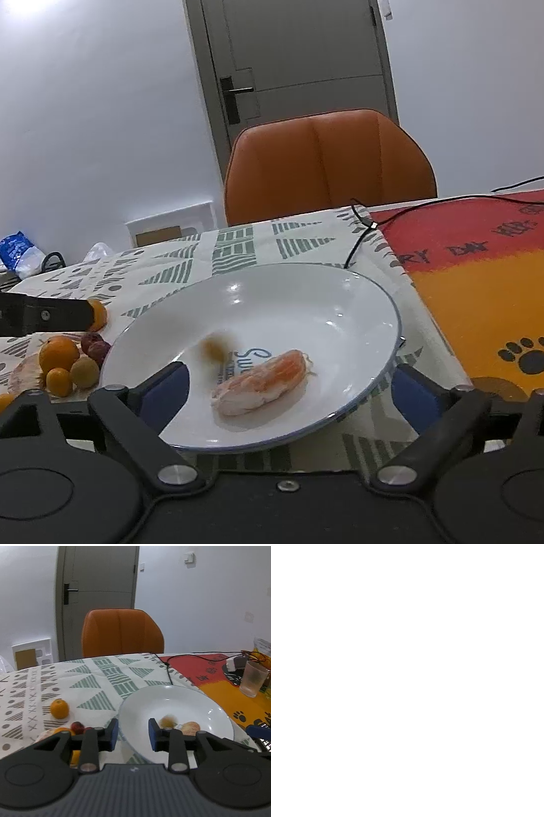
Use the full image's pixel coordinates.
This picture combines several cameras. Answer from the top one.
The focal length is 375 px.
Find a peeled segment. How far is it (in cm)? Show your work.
Position in the image: (263, 385)
Edges: (214, 408), (309, 362)
Span in the image = sqrt((309 - 214)^2 + (408 - 362)^2) = 106 px
Physical span ≈ 6.7 cm
Depth = focal length * physical span / span in the image = 375 * 6.7 / 106 = 23.7 cm
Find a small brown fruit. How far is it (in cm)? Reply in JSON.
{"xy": [213, 347], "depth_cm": 28.9}
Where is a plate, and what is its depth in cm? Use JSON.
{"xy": [378, 308], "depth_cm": 25.1}
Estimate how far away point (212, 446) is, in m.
0.166
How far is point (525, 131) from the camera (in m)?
0.750
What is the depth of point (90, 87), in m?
1.480
